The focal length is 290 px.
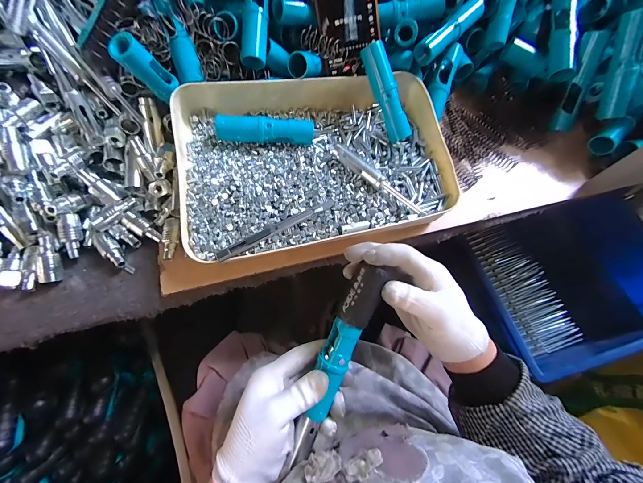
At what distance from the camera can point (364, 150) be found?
394 mm

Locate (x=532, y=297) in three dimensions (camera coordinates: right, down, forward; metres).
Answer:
(0.428, 0.114, 0.584)

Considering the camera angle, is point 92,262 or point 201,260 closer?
point 201,260

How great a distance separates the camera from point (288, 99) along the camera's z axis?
396 millimetres

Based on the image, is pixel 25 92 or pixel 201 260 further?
pixel 25 92

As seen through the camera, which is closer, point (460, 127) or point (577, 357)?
point (460, 127)

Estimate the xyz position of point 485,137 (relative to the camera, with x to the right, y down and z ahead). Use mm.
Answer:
(243, -154, 428)

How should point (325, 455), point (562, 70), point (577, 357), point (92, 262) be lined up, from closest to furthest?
point (325, 455) → point (92, 262) → point (562, 70) → point (577, 357)

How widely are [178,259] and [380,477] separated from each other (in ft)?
0.970

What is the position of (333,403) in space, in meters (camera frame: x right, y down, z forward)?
(0.012, 0.163, 0.289)

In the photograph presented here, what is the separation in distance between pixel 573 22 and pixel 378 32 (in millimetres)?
269

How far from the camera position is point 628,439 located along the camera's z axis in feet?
1.604

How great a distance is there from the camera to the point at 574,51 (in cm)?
38.6

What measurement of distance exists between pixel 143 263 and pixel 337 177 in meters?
0.262

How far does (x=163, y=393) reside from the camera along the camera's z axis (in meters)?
0.524

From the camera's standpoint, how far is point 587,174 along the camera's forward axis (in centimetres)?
41.8

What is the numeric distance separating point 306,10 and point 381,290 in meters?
0.354

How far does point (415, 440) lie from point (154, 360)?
1.617 ft

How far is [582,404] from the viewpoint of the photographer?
58.0cm

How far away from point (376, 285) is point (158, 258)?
264mm

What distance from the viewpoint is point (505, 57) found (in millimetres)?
448

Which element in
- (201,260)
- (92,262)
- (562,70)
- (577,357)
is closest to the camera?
(201,260)

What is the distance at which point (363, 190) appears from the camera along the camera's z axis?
35.3cm
